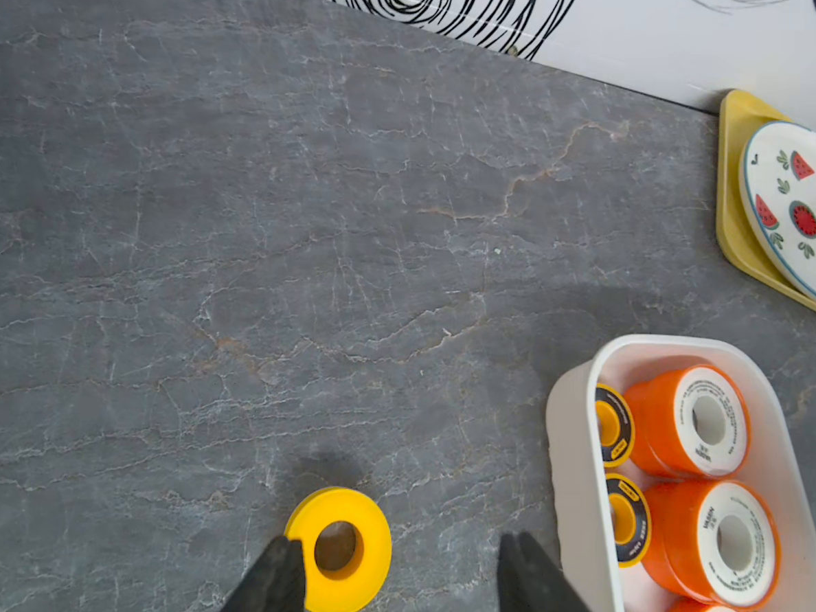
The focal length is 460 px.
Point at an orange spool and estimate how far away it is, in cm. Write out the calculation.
Position in the image: (690, 412)
Edges: (636, 430), (747, 415)
Apparent span = sqrt((747 - 636)^2 + (430 - 415)^2) = 112 px
Actual span: about 8.1 cm
Depth = focal length * actual span / apparent span = 460 * 8.1 / 112 = 33.3 cm
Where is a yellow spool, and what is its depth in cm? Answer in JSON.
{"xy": [338, 592], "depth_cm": 24.0}
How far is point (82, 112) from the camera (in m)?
0.30
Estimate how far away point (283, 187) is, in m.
0.33
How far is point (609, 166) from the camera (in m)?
0.44
